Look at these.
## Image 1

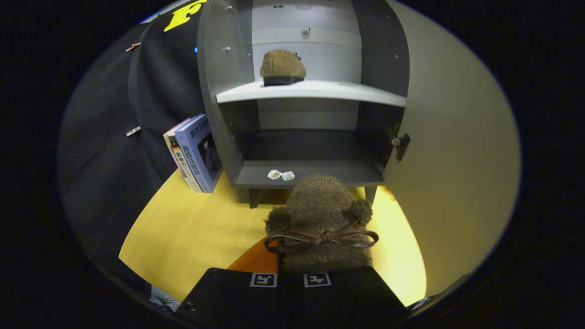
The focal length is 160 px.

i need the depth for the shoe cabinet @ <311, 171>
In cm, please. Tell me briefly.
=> The depth is 35.8 centimeters.
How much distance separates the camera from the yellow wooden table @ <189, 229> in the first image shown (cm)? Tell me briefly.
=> That's 33.6 centimeters.
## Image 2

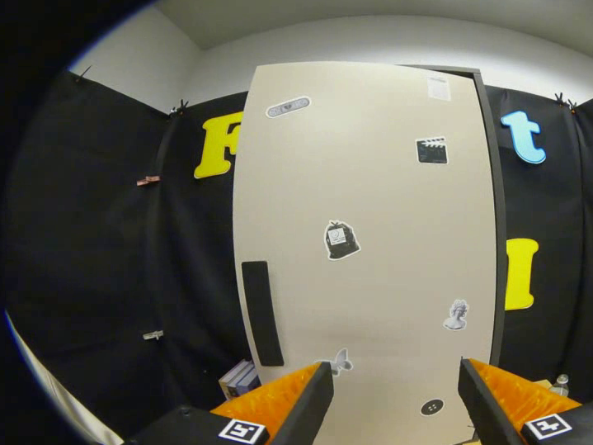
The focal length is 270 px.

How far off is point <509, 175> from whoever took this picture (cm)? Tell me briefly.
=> Roughly 69.5 centimeters from the viewpoint.
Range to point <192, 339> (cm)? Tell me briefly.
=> Its depth is about 92.3 centimeters.
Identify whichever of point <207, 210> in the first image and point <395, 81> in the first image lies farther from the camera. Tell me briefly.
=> Point <207, 210> in the first image sits farther back.
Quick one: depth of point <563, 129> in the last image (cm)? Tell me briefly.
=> 63.3 centimeters, roughly.
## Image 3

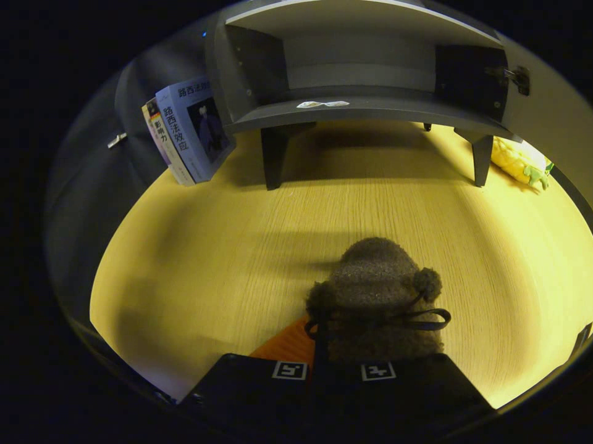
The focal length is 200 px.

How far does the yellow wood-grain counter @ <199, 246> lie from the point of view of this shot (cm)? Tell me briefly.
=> It's about 24.6 centimeters away.
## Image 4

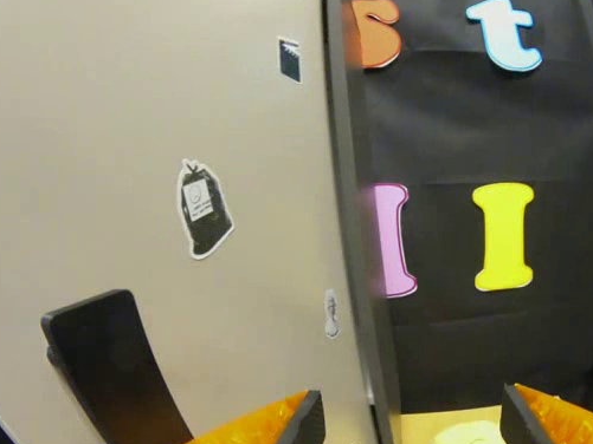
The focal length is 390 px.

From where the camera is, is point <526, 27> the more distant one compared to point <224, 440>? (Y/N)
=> Y
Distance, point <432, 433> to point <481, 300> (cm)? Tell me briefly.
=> roughly 38.4 centimeters
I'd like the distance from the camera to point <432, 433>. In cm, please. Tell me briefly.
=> Roughly 65.5 centimeters from the viewpoint.
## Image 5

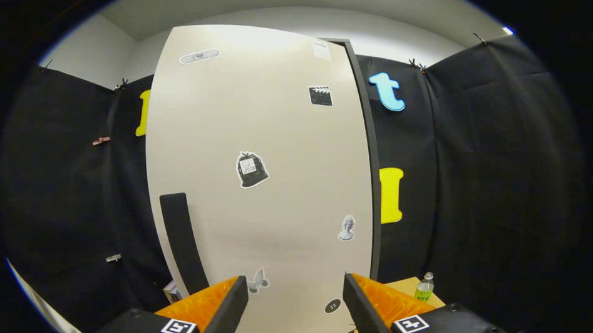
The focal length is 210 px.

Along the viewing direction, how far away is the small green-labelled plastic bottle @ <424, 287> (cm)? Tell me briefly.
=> 41.8 centimeters, roughly.
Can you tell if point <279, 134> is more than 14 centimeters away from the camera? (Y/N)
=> Y
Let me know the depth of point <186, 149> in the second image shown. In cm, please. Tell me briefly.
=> Point <186, 149> in the second image shown sits about 101.2 centimeters away.
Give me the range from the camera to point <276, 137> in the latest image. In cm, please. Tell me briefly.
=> I'd say 27.5 centimeters.
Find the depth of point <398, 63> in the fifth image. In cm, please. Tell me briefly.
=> I'd estimate 94.4 centimeters.
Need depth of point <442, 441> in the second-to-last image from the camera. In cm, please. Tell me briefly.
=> It's 51.3 centimeters away.
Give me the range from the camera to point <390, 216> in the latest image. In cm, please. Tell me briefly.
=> Maybe 86.1 centimeters.
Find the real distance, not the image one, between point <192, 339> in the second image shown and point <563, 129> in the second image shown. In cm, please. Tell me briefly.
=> Close to 178.5 centimeters.
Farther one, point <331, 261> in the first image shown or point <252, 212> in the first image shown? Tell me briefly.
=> Point <252, 212> in the first image shown, I'd say.
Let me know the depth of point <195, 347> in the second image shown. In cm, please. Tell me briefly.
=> 92.0 centimeters, roughly.
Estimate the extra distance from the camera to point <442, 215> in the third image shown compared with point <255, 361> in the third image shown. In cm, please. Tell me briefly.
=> 13.0 centimeters farther.
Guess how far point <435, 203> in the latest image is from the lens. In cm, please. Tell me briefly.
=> Roughly 88.8 centimeters.
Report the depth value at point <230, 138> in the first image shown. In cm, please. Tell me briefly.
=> Depth: 30.6 centimeters.
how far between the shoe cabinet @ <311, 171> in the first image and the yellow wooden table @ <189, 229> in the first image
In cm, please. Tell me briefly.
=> Roughly 37.4 centimeters.
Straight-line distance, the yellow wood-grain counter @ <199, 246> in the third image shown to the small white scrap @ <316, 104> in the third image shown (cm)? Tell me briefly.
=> That's roughly 24.4 centimeters.
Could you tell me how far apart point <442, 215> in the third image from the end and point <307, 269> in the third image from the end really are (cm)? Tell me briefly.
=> They're about 17.5 centimeters apart.
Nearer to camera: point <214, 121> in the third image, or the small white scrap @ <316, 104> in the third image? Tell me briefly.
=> Going with the small white scrap @ <316, 104> in the third image.
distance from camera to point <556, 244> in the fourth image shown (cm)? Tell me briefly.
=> Around 77.7 centimeters.
